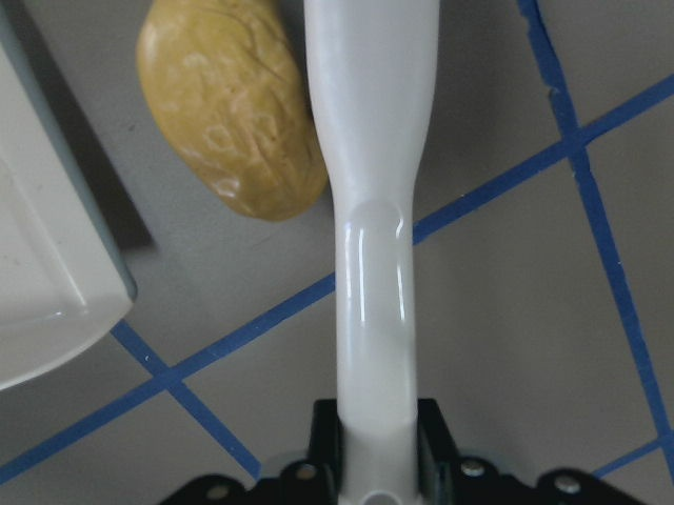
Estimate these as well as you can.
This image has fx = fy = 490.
1. Is the spot at pixel column 593, row 372 nearer than 0.2 m to the camera or not? Answer yes or no.
no
2. In this image, which is closer: the spot at pixel column 100, row 115 or the spot at pixel column 272, row 230?
the spot at pixel column 100, row 115
3. Is it more than 0.14 m from the camera to the spot at pixel column 316, row 215? Answer yes or no.
yes
4. Give me the depth of the spot at pixel column 414, row 351. Roughly is fine.
about 0.14 m
5. How far is the spot at pixel column 215, row 388 from me, looking through this camera? Roughly is fine.
about 0.26 m
6. Compute the depth of the spot at pixel column 437, row 88 in camera coordinates. Roughly is fine.
about 0.22 m
